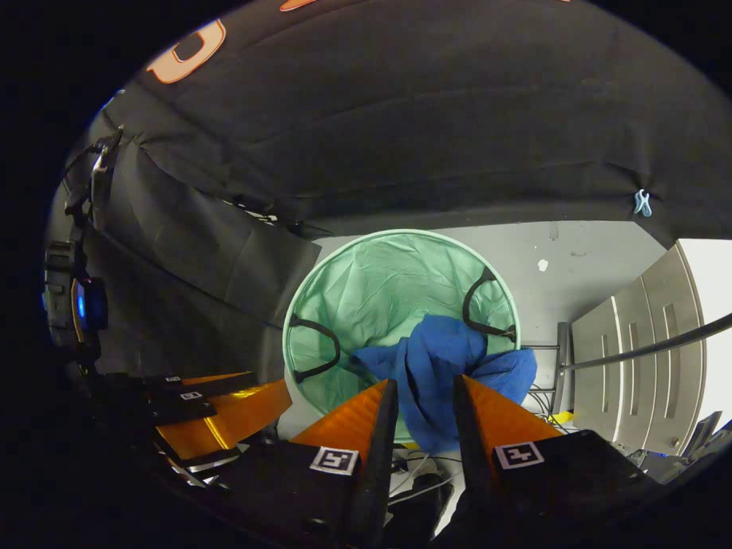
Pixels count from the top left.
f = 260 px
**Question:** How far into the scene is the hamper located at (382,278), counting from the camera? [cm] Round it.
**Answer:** About 60 centimetres.

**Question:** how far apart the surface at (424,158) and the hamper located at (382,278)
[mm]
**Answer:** About 415 millimetres.

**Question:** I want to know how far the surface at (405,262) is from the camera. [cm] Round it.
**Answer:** About 56 centimetres.

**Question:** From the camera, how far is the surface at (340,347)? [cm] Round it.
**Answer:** About 56 centimetres.

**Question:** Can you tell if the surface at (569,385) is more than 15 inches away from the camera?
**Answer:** Yep.

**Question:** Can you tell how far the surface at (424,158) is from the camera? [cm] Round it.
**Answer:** About 66 centimetres.

